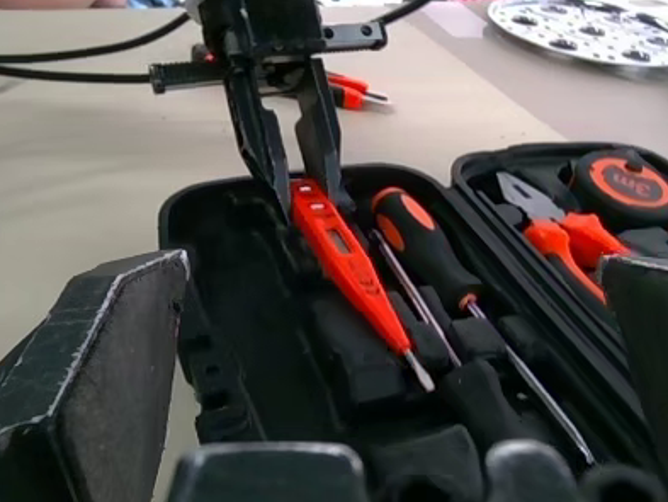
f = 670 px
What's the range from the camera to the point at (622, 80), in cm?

Roughly 61.6 cm

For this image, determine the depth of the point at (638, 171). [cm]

Roughly 37.3 cm

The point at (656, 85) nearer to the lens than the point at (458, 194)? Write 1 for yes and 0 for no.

0

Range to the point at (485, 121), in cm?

Roughly 50.4 cm

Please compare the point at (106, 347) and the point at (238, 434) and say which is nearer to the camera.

The point at (106, 347)

